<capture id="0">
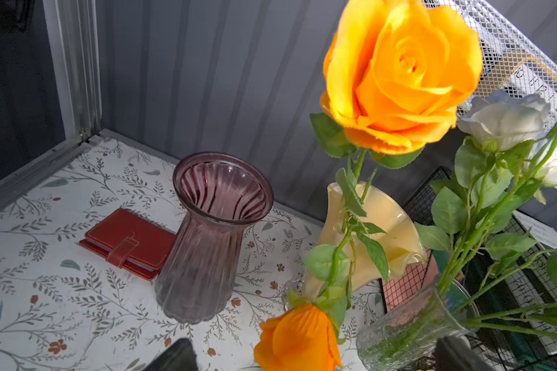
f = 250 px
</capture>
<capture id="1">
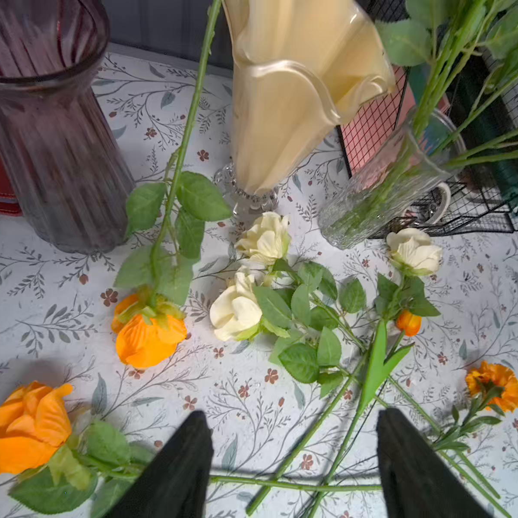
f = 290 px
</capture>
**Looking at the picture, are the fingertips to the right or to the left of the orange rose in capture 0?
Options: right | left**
left

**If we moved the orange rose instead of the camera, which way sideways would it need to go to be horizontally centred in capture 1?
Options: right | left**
right

